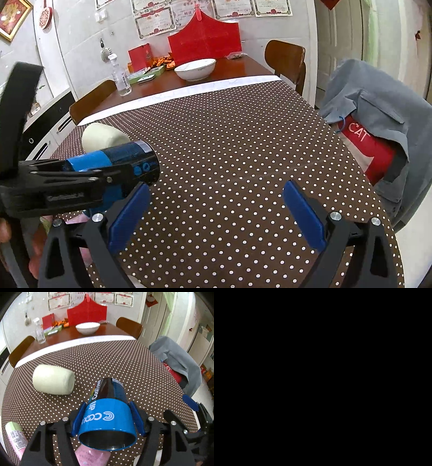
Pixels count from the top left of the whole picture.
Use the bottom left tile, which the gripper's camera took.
**Checking: how far is the dotted tablecloth at 120,367 from my camera right now?
A) 0.141 m
B) 0.286 m
C) 0.580 m
D) 1.176 m**
B

**Could you estimate how far the pale green cup at 53,381 is from the camera?
A) 0.157 m
B) 0.100 m**
A

**How much farther from the viewer is pixel 66,325 than pixel 43,368?
A) 0.262 m
B) 0.465 m**
B

**Need to know the nearer one: pixel 63,413 or pixel 114,316.
A) pixel 63,413
B) pixel 114,316**
A

**Find the depth of pixel 97,366.
A) 0.281 m
B) 0.546 m**
A

